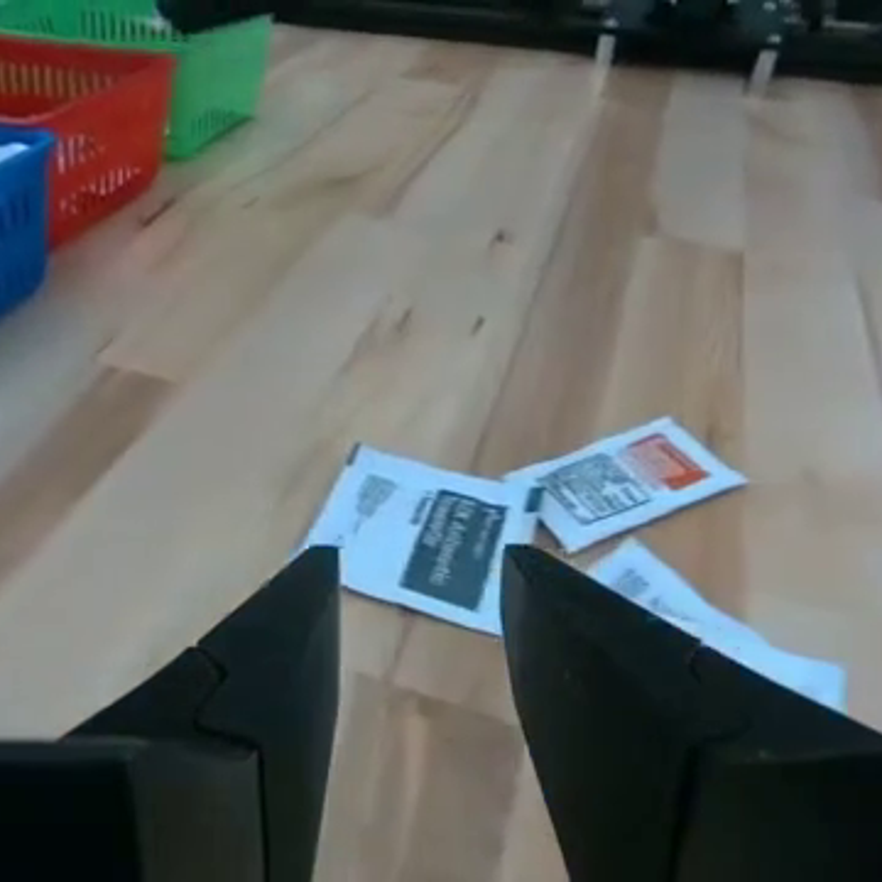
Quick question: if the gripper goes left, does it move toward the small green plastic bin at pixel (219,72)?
yes
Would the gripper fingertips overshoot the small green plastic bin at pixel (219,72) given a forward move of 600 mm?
yes
